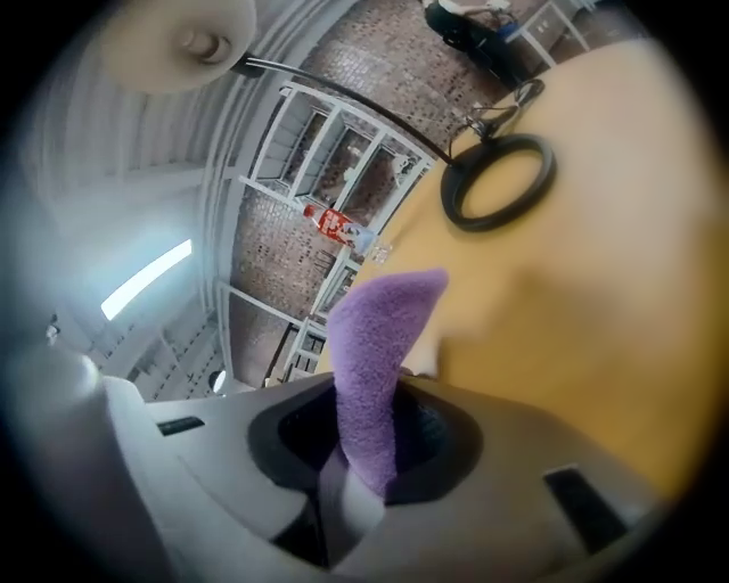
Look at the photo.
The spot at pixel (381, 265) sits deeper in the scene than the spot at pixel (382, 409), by 33 centimeters.
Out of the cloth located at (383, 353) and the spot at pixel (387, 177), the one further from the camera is the spot at pixel (387, 177).
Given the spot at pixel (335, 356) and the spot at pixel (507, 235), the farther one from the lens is the spot at pixel (507, 235).
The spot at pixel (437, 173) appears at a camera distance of 34 centimeters.
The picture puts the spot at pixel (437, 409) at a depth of 6 centimeters.
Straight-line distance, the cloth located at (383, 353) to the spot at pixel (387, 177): 225 centimeters.
